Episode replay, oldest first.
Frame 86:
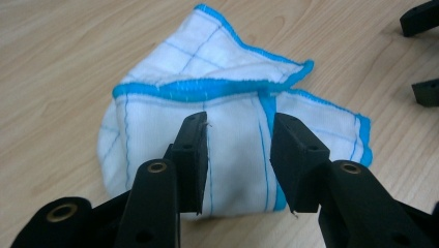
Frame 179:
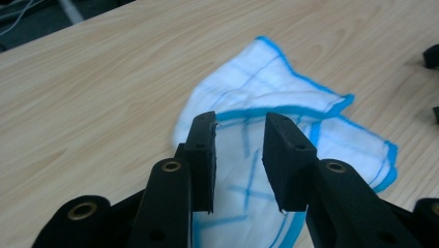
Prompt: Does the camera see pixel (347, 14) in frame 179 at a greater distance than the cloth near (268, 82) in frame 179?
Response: Yes

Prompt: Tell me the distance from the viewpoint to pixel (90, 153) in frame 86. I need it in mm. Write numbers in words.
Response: One hundred sixty-two millimetres

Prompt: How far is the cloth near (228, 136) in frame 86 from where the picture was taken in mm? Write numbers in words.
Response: One hundred thirty-two millimetres

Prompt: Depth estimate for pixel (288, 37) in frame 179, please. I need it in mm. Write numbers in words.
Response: Two hundred eighty-three millimetres

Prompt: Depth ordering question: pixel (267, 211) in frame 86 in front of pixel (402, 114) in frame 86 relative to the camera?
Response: Yes

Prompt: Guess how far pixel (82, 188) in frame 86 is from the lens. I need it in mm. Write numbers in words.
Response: One hundred fifty millimetres

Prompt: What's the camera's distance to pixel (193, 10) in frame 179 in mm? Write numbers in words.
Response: Three hundred twenty-four millimetres

